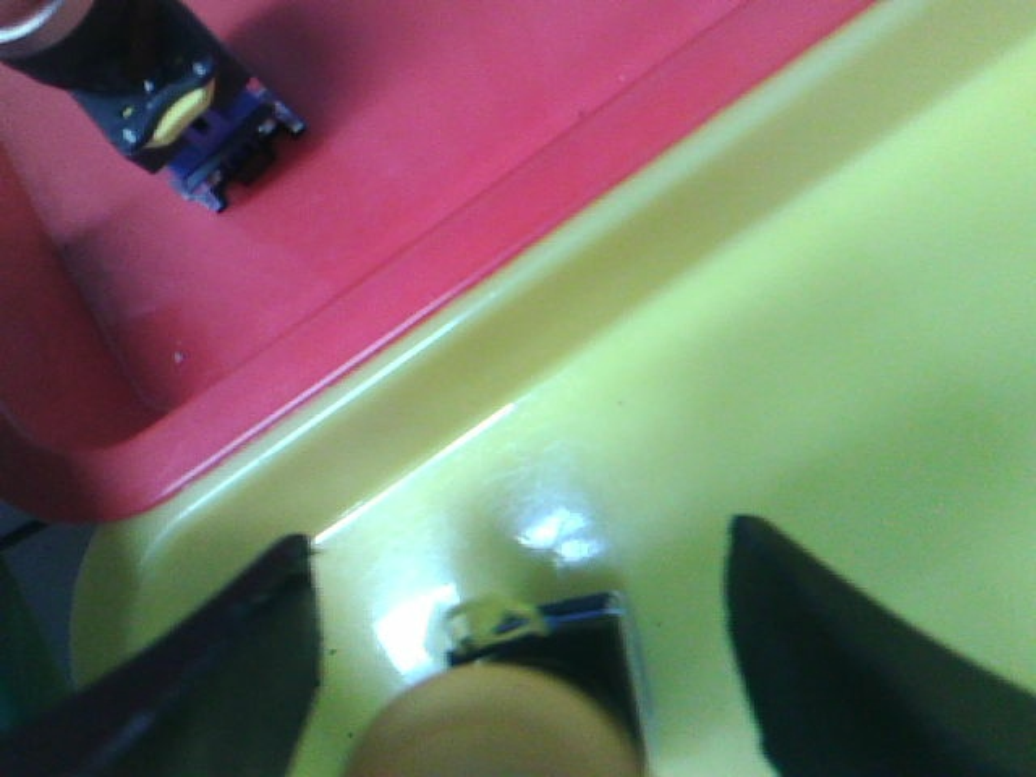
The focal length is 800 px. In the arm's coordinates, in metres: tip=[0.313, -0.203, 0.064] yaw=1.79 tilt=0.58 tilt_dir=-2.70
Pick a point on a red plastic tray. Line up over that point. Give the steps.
Red plastic tray: pixel (170, 324)
Where the gripper would land: (566, 572)
Offset right in the picture ≈ -0.092 m
Offset up in the picture ≈ 0.058 m
Picture right, in the arm's axes = (cos(yaw), sin(yaw)) = (cos(1.79), sin(1.79)) = (-0.217, 0.976)
Picture up, in the arm's axes = (-sin(yaw), cos(yaw)) = (-0.976, -0.217)
Move = offset right * picture right + offset up * picture up = -0.092 * (-0.217, 0.976) + 0.058 * (-0.976, -0.217) = (-0.037, -0.102) m
Target = tip + move = (0.313, -0.203) + (-0.037, -0.102) = (0.276, -0.305) m
Length of the move = sqrt((-0.037)^2 + (-0.102)^2) = 0.109 m
Lined up before the move (within 0.02 m)? 0.109 >= 0.02, so no
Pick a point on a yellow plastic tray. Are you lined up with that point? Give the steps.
Yellow plastic tray: pixel (782, 331)
Where the gripper would land: (566, 572)
Offset right in the picture ≈ 0.047 m
Offset up in the picture ≈ 0.048 m
Picture right, in the arm's axes = (cos(yaw), sin(yaw)) = (cos(1.79), sin(1.79)) = (-0.217, 0.976)
Picture up, in the arm's axes = (-sin(yaw), cos(yaw)) = (-0.976, -0.217)
Move = offset right * picture right + offset up * picture up = 0.047 * (-0.217, 0.976) + 0.048 * (-0.976, -0.217) = (-0.057, 0.035) m
Target = tip + move = (0.313, -0.203) + (-0.057, 0.035) = (0.256, -0.168) m
Length of the move = sqrt((-0.057)^2 + 0.035^2) = 0.067 m
Lined up (within 0.02 m)? 0.067 >= 0.02, so no
